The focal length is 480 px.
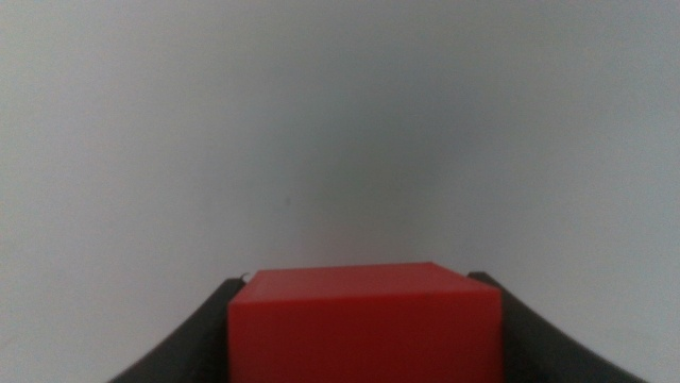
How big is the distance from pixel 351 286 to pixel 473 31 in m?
0.121

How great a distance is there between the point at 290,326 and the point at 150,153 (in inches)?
4.26

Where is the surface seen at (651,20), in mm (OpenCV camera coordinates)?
(123, -70, 194)

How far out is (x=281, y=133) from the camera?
17.9cm

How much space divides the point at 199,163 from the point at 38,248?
0.062 m

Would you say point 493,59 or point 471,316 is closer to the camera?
point 471,316

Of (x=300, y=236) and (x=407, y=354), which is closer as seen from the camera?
(x=407, y=354)

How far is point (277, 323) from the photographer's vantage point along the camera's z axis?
0.093 m

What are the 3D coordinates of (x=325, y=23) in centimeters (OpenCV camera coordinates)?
(-0.7, -6.4, 18.1)

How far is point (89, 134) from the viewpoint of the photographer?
17.1cm

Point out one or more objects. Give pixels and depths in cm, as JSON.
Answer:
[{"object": "red cube", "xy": [362, 326], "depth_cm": 9.4}]

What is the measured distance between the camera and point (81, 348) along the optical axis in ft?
0.558

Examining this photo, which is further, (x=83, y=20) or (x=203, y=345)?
(x=83, y=20)

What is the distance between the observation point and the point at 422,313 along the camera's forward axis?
0.096 metres

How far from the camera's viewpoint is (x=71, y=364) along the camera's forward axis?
0.556 ft

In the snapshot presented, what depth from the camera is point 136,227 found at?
0.173 meters

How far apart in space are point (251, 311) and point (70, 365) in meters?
0.116

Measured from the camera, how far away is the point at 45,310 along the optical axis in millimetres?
168
